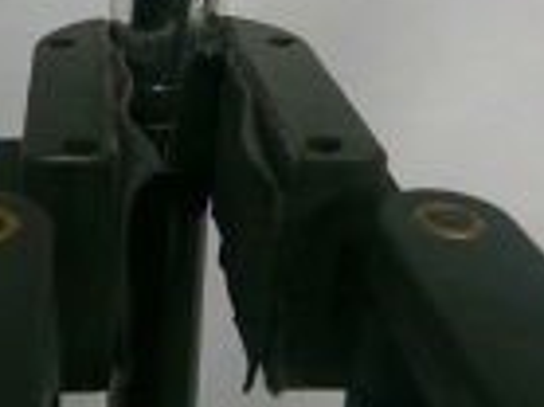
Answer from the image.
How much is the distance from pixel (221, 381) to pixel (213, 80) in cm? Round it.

7

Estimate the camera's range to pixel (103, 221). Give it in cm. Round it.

8

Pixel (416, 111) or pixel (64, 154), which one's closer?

pixel (64, 154)

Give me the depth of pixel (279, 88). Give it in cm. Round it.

9

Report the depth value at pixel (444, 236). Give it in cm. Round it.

8

